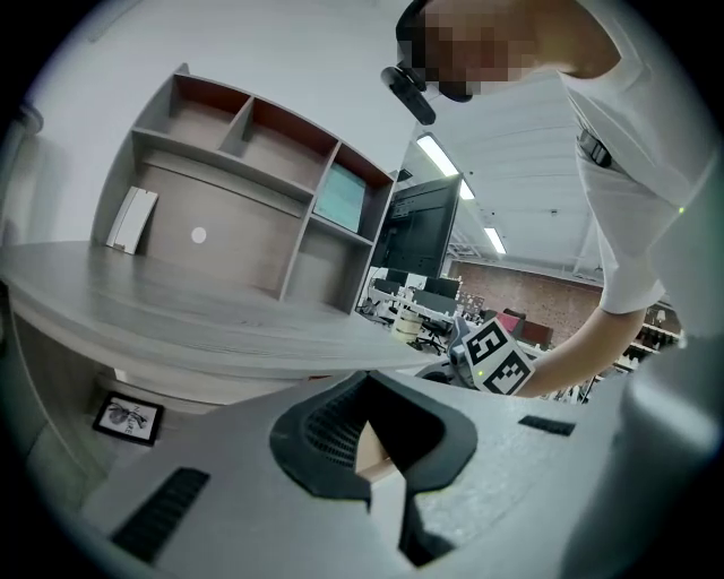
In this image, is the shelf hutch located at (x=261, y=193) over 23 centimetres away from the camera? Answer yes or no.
yes
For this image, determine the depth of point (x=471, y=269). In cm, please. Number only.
456.6
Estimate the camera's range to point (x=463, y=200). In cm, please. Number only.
254.8
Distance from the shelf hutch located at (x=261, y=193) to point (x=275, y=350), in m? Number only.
0.513
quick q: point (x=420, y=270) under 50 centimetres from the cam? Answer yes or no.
no
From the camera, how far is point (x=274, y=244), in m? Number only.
0.548
